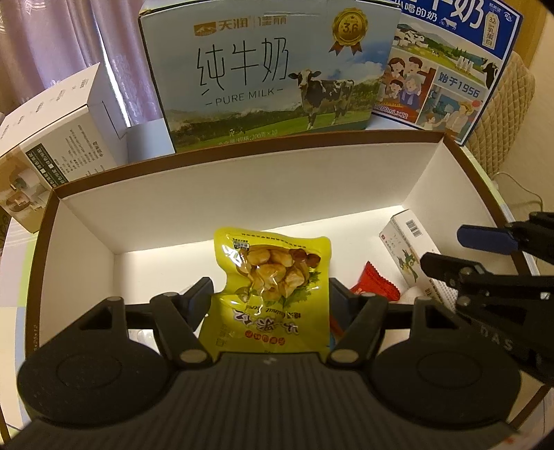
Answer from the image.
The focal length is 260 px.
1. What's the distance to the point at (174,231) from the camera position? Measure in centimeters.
22.9 cm
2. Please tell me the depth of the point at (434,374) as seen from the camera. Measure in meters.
0.046 m
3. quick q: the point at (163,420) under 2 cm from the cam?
No
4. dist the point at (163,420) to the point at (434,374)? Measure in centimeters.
6.2 cm
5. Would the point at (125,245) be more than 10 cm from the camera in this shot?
Yes
